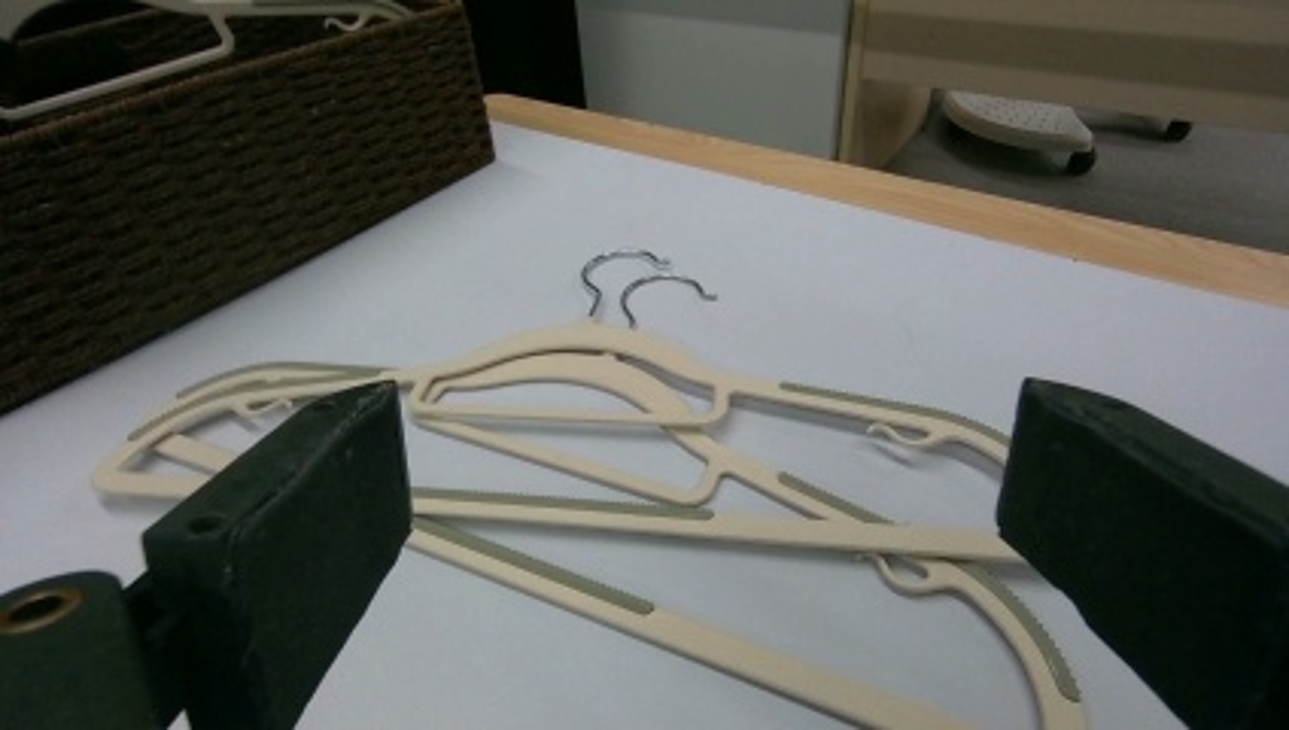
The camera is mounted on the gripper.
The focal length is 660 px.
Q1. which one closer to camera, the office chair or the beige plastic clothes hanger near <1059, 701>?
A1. The beige plastic clothes hanger.

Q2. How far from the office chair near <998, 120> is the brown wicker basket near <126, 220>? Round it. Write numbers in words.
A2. One hundred eighty-five centimetres.

